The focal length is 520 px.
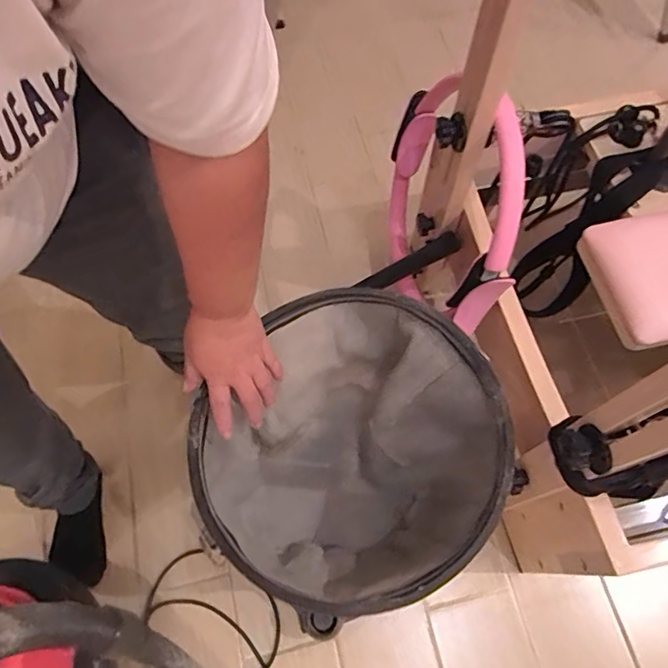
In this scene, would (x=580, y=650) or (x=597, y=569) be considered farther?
(x=580, y=650)

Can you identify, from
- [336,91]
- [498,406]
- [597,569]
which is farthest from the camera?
[336,91]

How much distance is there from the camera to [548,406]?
2.157 ft

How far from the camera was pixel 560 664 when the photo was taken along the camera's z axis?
0.842 metres

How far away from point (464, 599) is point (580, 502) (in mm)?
353

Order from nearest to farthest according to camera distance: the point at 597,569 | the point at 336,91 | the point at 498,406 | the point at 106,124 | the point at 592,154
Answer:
the point at 106,124, the point at 498,406, the point at 597,569, the point at 592,154, the point at 336,91

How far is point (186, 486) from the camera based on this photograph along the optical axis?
36.84 inches

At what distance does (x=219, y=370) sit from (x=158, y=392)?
1.840 ft

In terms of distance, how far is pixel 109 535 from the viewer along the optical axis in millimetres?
891

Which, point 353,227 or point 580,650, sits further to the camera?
point 353,227

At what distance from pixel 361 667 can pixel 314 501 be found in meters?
0.327

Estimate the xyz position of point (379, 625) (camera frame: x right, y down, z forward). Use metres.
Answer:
(0.075, 0.473, 0.843)

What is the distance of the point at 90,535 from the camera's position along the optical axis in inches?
34.99

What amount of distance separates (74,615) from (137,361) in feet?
1.908

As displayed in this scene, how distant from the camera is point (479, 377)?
1.791 feet

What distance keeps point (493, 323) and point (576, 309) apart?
376 millimetres

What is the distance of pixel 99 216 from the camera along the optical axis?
542 millimetres

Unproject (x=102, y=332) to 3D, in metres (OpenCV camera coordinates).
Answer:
(-0.466, -0.003, 1.048)

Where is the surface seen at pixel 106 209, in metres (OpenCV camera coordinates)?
(-0.236, -0.129, 0.538)

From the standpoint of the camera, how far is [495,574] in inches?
34.31

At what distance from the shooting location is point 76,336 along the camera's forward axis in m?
1.041

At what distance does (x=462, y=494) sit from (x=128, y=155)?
1.642 feet

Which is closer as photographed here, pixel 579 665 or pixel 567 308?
pixel 579 665
